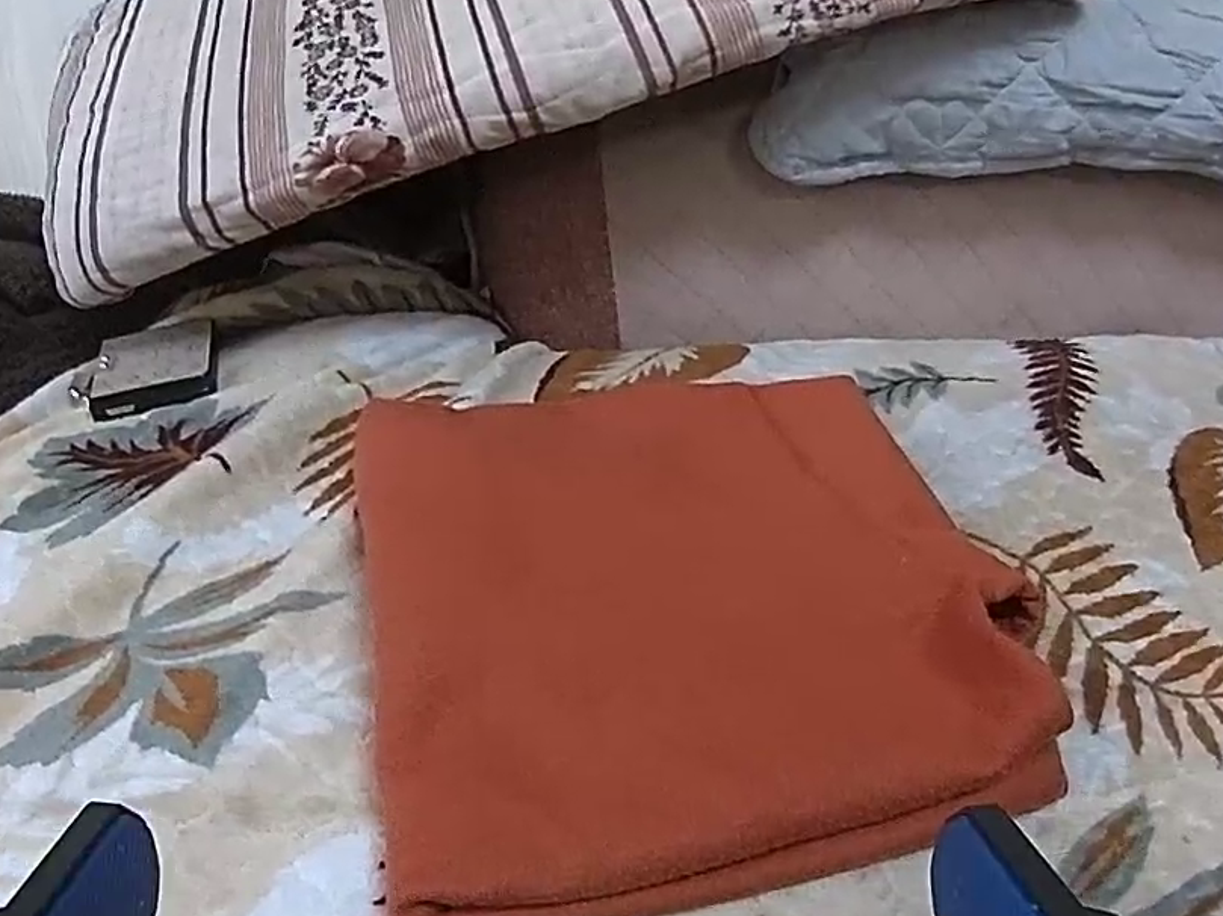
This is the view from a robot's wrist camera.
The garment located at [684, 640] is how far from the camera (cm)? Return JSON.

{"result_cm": 31.9}

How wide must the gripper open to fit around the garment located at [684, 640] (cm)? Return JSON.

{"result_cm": 21.3}

